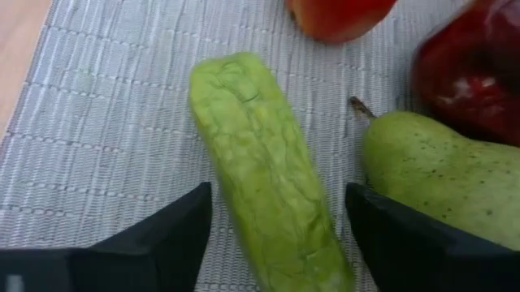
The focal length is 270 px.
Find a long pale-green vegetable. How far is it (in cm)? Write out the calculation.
Location: (264, 186)
Endpoints: (223, 196), (312, 163)
Size in pixels = √((312 - 223)² + (196 - 163)²) = 95 px
Physical size ≈ 3.5 cm
Distance = focal length · physical size / size in pixels = 270 · 3.5 / 95 = 9.9 cm
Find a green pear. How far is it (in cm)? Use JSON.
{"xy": [439, 182], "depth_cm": 9.2}
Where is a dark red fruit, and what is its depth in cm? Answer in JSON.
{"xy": [479, 69], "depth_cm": 11.2}
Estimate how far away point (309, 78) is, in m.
0.149
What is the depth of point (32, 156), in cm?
11.4
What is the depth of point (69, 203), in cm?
11.2
